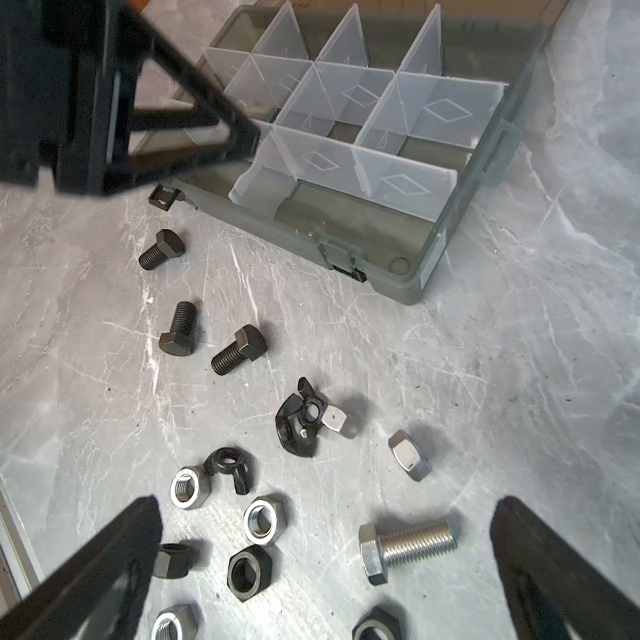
> Keeping the silver bolt where it is, which way must the black bolts be moved to reach it, right or left?
right
> To bring the black bolts to the case at (x=423, y=260), should the robot move it toward the left or the right side of the image?
right
> Toward the case at (x=423, y=260) in the image: is the silver bolt moved up or down?
up
> Toward the silver bolt in the image: is the black bolts moved up or down?
down
> Seen from the camera, does the black bolts have to move closer or farther to get over to the silver bolt?
closer
